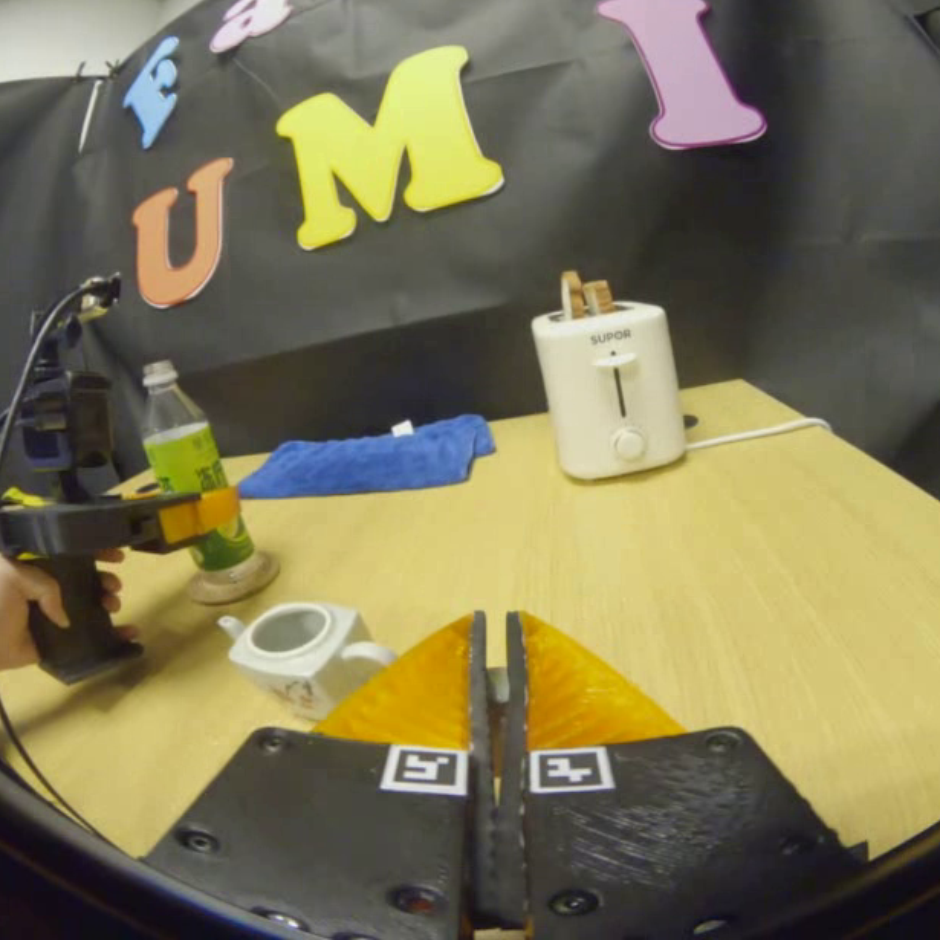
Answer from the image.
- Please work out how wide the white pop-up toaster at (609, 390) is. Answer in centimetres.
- about 12.5 cm
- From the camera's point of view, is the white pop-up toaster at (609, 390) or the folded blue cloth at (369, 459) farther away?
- the folded blue cloth
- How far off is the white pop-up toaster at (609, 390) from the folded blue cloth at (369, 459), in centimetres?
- about 34.7 cm
